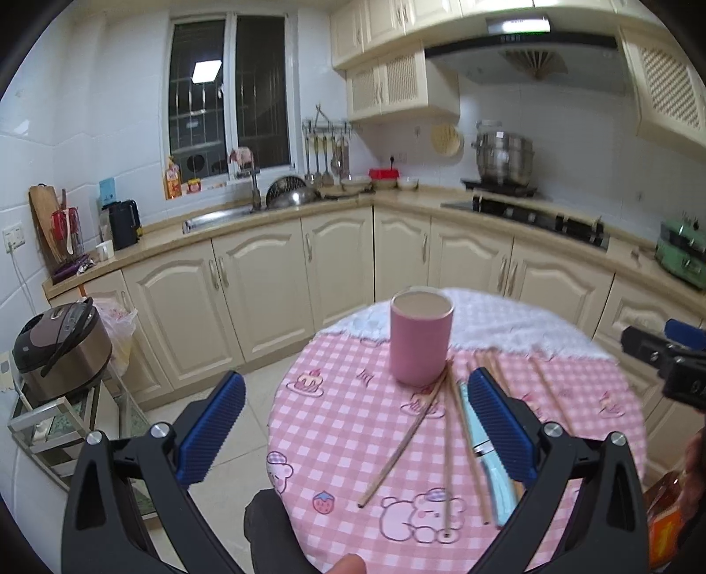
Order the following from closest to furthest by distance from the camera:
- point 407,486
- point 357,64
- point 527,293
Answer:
point 407,486
point 527,293
point 357,64

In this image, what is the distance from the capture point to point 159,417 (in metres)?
1.008

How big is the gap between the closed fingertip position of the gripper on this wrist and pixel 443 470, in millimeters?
199

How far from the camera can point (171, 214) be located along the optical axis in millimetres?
1287

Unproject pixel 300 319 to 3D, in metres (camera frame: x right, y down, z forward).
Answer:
(-0.294, 0.125, 1.420)

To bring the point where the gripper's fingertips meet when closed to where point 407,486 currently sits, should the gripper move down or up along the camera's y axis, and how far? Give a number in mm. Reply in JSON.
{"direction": "down", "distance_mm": 154}

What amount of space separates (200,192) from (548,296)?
182.2cm

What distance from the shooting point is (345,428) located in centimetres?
29.0

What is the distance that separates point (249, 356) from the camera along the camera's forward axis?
1303 mm

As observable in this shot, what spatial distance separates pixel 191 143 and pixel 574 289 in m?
2.041

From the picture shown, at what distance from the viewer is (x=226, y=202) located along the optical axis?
4.839 feet

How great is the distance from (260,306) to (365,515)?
3.820ft

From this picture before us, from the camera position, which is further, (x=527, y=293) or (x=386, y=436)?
(x=527, y=293)

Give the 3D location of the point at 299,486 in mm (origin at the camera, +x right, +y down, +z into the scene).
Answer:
(-57, 191, 221)

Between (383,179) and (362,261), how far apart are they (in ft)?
2.296

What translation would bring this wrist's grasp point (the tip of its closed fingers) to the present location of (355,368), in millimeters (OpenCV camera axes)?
(0, 70, 255)

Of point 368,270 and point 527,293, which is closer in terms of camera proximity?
point 527,293

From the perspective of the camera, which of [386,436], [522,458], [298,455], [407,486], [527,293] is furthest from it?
[527,293]

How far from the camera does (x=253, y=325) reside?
1263mm

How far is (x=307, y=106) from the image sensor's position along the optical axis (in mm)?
1504

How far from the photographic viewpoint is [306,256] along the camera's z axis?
4.291 feet

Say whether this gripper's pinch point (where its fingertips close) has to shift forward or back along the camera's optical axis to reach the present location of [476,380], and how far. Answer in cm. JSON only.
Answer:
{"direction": "back", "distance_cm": 2.5}

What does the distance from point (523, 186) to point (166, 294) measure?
1.624 metres

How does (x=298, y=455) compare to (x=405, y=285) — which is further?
(x=405, y=285)

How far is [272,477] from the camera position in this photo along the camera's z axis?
0.232 m

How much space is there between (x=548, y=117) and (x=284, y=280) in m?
1.620

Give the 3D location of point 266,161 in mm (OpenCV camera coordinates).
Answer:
(-600, -901, 1605)
